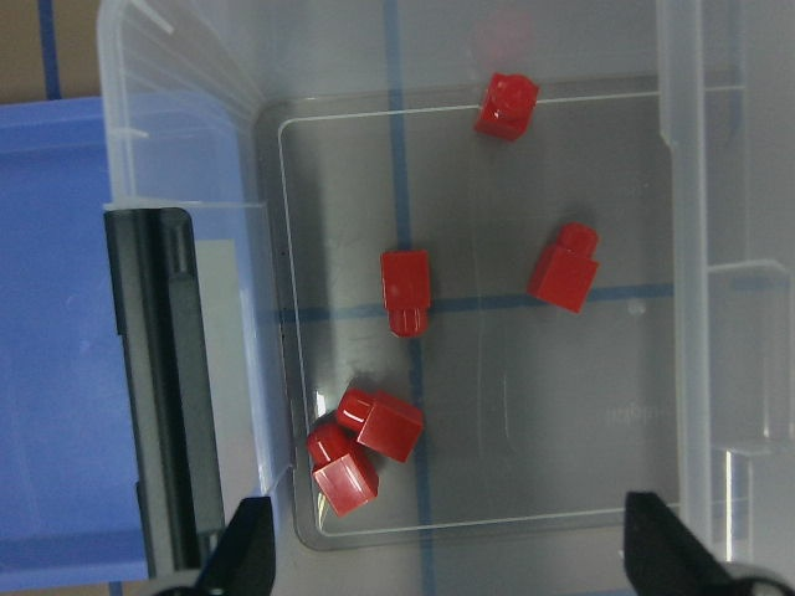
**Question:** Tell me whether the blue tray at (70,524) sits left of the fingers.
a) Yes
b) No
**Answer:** a) Yes

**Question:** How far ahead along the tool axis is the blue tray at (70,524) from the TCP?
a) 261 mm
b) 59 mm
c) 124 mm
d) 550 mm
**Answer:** a) 261 mm

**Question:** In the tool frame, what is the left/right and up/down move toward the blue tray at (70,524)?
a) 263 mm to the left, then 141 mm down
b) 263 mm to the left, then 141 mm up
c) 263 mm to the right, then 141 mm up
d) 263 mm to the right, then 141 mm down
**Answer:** a) 263 mm to the left, then 141 mm down

